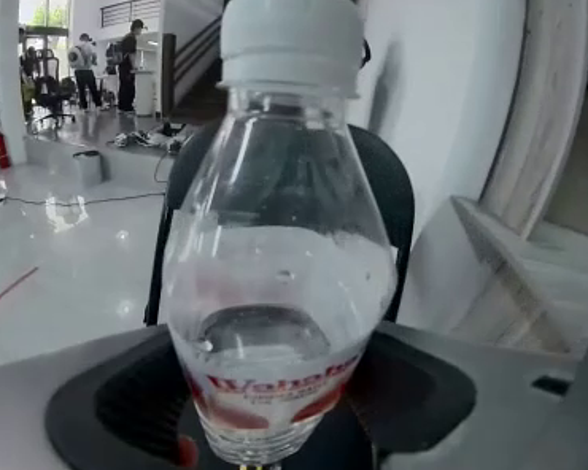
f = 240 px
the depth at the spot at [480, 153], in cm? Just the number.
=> 34.3
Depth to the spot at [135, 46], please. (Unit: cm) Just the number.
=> 254.6
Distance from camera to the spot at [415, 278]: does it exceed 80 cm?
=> No
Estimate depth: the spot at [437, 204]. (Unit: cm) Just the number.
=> 40.5
